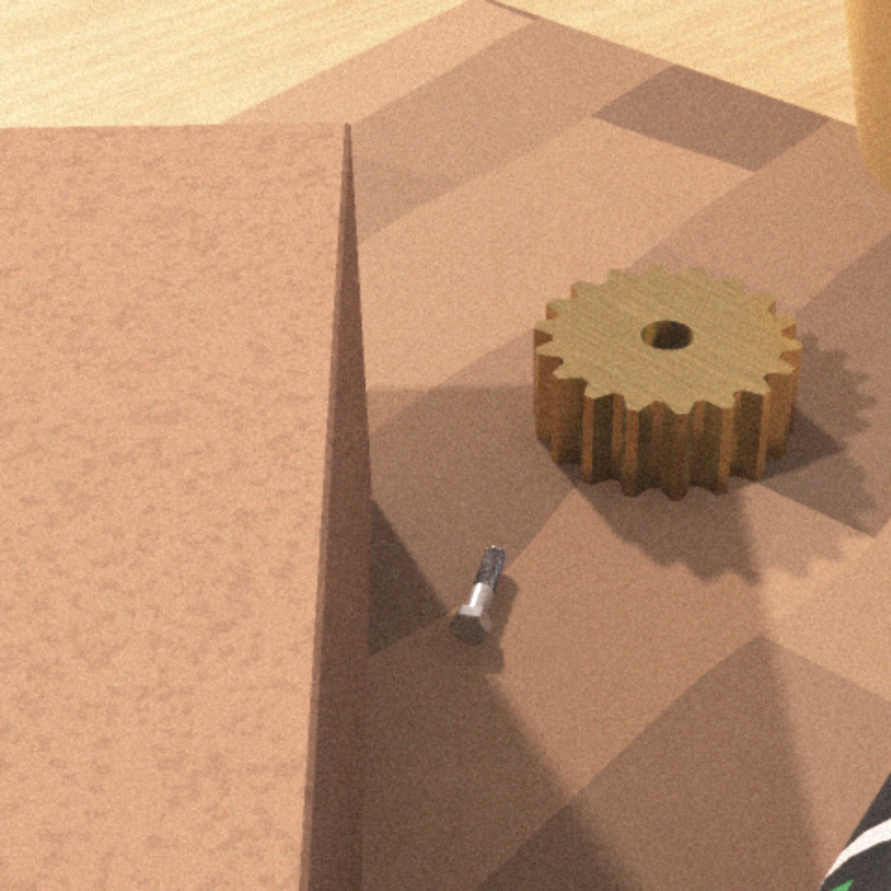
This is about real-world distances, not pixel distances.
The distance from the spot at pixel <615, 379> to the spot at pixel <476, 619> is 58 mm.
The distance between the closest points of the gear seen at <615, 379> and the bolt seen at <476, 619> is 29 mm.
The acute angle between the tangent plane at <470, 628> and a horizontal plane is 89°.
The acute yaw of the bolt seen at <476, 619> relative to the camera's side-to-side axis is 76°.
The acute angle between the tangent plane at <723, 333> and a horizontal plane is 0°.
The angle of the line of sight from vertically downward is 53°.
